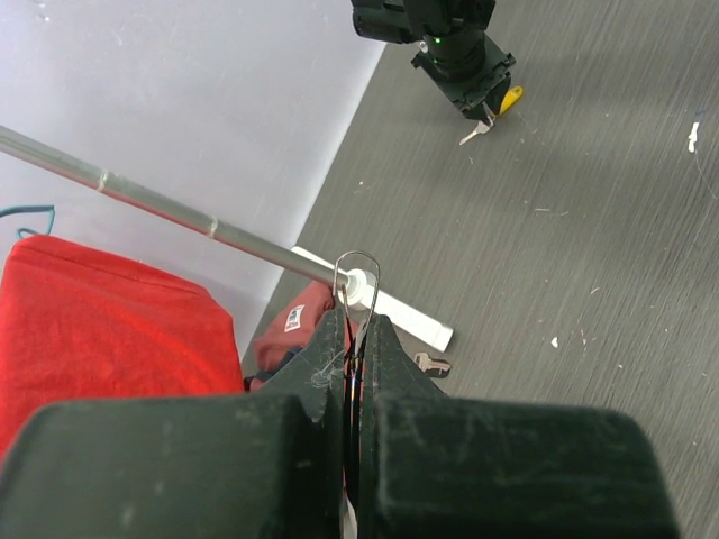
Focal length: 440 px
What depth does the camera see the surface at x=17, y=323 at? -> Roughly 428 millimeters
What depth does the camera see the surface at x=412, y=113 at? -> Roughly 709 millimeters
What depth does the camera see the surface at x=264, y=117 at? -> Roughly 750 millimeters
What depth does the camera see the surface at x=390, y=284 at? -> Roughly 625 millimeters
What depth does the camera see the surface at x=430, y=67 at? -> Roughly 507 millimeters
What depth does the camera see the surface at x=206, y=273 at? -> Roughly 767 millimeters
